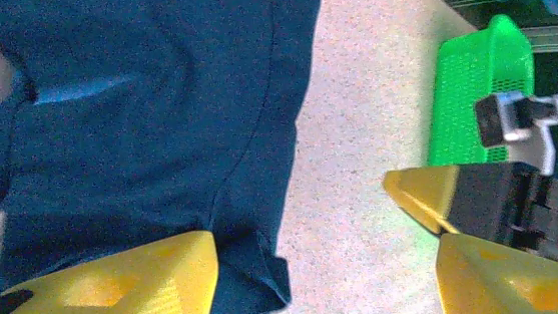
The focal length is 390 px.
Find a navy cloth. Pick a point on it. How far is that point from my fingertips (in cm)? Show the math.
Where the fingertips would meet: at (325, 252), depth: about 9.3 cm
Navy cloth: at (158, 48), depth: about 26.3 cm
Forward = object depth - fingertip depth = 26.3 - 9.3 = 17.0 cm
Right of the fingertips: about -11.1 cm
Down from the fingertips: about -7.5 cm
Distance = sqrt(forward^2 + right^2 + down^2) = sqrt(17.0^2 + (-11.1)^2 + (-7.5)^2) = 21.6 cm
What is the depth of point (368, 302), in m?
0.51
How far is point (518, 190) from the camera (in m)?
0.25
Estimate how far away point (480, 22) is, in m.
0.73
